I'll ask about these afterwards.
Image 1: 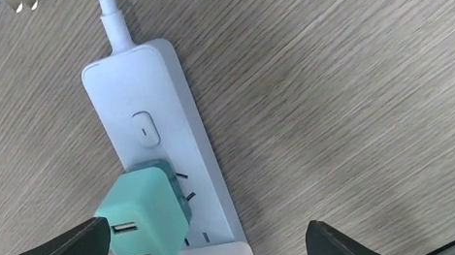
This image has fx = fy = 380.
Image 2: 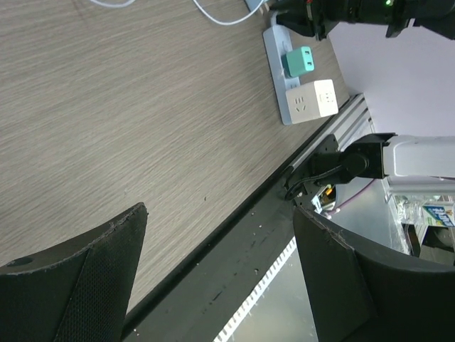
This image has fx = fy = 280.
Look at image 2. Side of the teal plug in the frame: right.
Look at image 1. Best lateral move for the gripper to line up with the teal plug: left.
